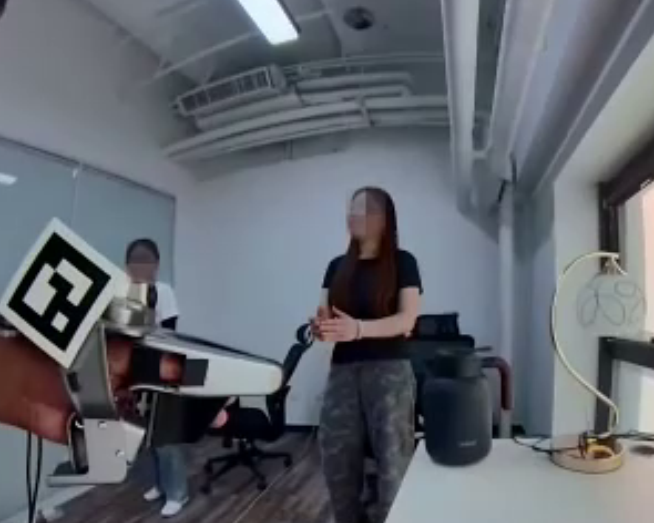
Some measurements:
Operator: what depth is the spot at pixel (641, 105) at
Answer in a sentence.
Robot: The camera is 0.81 m from the spot at pixel (641, 105).
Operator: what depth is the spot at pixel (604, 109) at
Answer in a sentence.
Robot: The camera is 0.91 m from the spot at pixel (604, 109).
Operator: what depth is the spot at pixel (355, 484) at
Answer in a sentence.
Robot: The camera is 1.29 m from the spot at pixel (355, 484).
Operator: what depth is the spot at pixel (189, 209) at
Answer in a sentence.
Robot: The camera is 3.87 m from the spot at pixel (189, 209).
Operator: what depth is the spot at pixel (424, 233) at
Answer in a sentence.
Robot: The camera is 2.85 m from the spot at pixel (424, 233).
